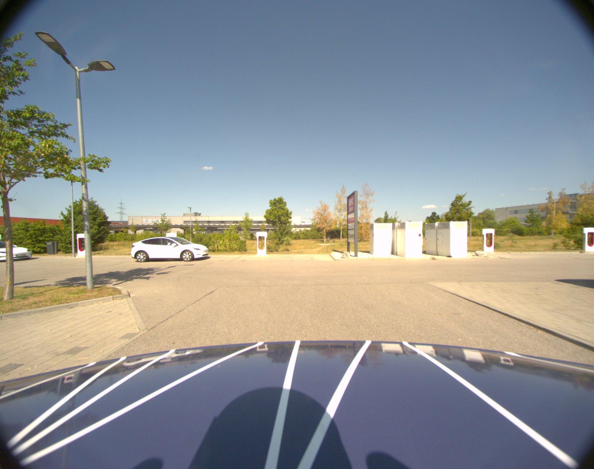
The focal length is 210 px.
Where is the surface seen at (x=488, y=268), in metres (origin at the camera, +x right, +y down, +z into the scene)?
(8.57, 1.44, 9.40)

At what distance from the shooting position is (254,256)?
16.0m

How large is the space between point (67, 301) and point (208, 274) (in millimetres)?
4301

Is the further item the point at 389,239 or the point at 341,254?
the point at 341,254

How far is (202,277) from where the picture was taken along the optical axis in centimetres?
848

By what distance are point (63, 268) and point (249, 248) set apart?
1176cm

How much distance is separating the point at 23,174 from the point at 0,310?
9.99ft

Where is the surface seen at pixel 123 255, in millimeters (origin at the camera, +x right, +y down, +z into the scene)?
(-14017, 1528, 16760)

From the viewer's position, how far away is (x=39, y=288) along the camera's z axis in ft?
22.6

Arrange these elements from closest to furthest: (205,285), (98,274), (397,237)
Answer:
(205,285) → (98,274) → (397,237)

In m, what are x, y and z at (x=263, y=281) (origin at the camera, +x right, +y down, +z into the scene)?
(-1.23, 1.62, 7.53)

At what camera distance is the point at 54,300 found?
17.4 feet

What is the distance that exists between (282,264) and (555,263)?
1491 cm

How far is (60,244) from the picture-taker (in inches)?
736

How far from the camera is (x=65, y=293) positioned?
5995mm

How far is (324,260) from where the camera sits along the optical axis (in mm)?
14028

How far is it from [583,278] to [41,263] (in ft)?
91.5

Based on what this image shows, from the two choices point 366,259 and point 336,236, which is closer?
point 366,259

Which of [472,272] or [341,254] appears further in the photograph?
[341,254]

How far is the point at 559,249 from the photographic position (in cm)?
1798

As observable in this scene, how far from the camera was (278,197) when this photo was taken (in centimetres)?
2212

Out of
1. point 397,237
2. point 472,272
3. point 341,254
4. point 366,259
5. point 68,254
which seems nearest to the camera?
point 472,272

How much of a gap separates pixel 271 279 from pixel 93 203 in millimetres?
25978
